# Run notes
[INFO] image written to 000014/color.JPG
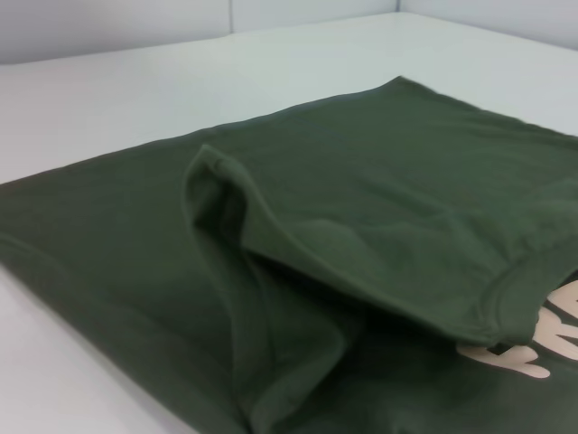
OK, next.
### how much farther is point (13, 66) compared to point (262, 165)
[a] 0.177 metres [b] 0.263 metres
b

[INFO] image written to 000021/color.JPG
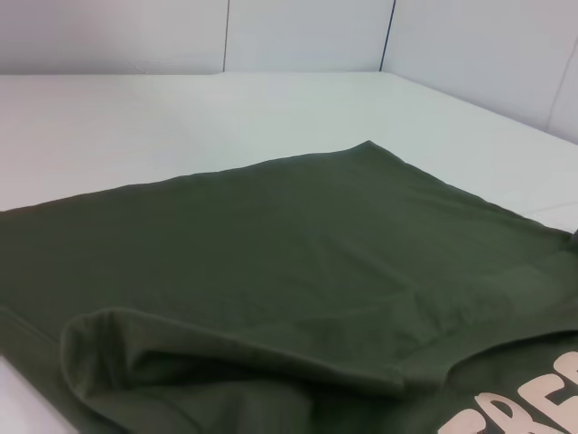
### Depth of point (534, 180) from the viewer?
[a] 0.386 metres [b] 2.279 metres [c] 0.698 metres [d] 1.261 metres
c

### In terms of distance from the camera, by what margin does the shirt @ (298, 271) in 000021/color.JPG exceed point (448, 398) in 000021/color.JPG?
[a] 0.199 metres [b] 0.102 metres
b

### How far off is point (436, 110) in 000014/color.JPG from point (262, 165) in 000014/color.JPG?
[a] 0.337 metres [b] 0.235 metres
b

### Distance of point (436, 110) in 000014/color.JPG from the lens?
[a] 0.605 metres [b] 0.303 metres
a

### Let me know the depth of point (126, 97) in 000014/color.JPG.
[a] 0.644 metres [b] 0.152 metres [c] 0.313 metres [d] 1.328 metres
a

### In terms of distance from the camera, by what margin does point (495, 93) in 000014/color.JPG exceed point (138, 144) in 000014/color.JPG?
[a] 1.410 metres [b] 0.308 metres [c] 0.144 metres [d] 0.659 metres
c

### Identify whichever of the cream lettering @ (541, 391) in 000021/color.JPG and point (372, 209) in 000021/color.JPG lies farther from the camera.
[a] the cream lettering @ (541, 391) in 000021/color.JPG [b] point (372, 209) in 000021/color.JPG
b

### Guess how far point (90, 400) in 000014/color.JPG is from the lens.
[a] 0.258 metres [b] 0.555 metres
a

